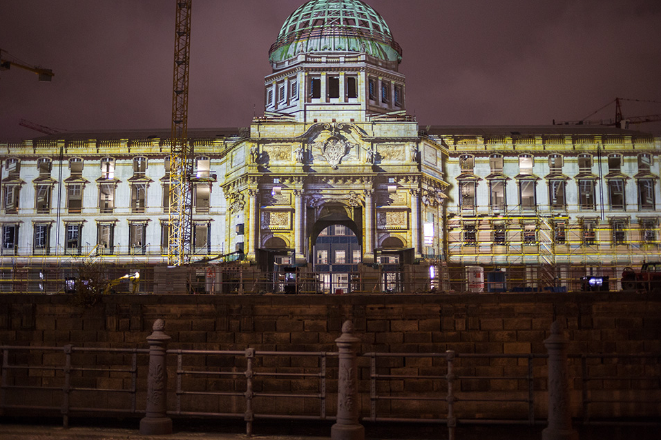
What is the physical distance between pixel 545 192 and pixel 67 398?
5737cm

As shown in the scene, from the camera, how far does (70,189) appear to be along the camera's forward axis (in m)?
67.0

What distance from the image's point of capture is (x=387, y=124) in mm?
61316

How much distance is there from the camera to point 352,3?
74.5 meters

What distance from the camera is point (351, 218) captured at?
196 ft

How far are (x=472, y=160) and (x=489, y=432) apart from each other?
47.2 metres

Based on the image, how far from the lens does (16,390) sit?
2629cm

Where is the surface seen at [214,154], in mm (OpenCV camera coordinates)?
(-10831, -6093, 67068)

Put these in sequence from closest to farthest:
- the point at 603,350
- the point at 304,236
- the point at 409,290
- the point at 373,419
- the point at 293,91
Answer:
the point at 373,419 < the point at 603,350 < the point at 409,290 < the point at 304,236 < the point at 293,91

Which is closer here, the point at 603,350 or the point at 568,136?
the point at 603,350

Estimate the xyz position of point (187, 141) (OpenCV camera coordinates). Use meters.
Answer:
(-13.31, -7.30, 66.88)

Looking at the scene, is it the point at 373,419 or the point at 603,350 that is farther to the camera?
the point at 603,350

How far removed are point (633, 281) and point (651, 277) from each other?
8.88m

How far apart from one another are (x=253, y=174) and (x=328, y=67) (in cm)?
1582

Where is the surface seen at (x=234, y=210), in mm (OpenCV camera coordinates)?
(-8368, -874, 62616)

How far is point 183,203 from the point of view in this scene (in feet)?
214

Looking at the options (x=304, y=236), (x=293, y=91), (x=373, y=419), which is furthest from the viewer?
(x=293, y=91)

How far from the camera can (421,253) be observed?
5853cm

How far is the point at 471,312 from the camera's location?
1031 inches

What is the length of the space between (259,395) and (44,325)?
49.6 feet

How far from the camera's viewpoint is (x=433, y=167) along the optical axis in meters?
62.2

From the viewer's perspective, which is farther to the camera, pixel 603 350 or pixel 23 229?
pixel 23 229

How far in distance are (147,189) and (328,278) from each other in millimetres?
21587
